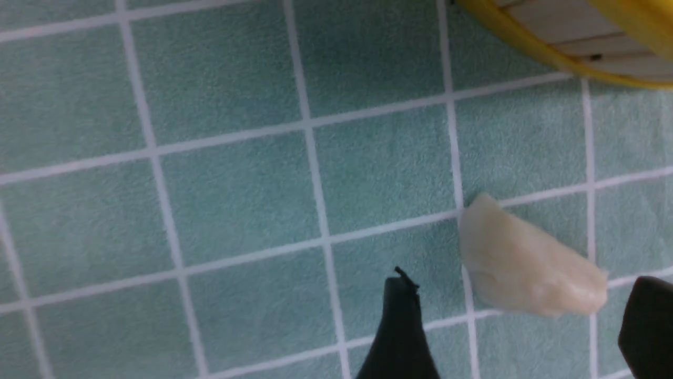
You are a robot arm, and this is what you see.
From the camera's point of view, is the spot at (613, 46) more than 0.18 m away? nope
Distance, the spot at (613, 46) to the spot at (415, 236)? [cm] 8.4 cm
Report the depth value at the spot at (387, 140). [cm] 16.3 cm
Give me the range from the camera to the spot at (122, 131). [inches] 5.8 in
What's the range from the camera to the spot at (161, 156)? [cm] 15.1 cm
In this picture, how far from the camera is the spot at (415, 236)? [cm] 17.2 cm
